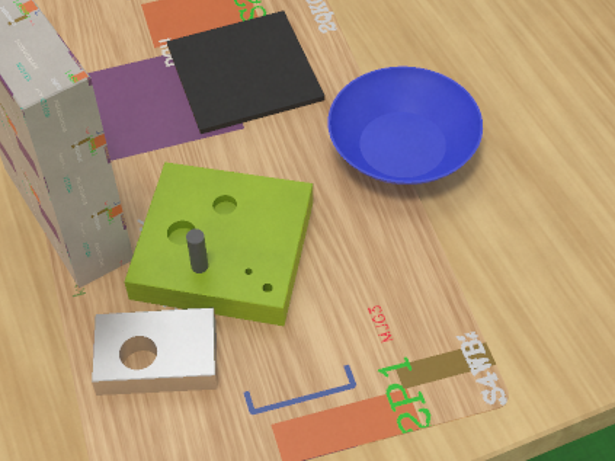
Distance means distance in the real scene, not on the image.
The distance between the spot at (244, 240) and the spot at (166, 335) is 73 mm.
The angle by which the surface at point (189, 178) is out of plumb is 90 degrees.
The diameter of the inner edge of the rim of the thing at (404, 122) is 90 mm.
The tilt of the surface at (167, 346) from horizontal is 0 degrees.
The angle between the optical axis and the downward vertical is 35 degrees.
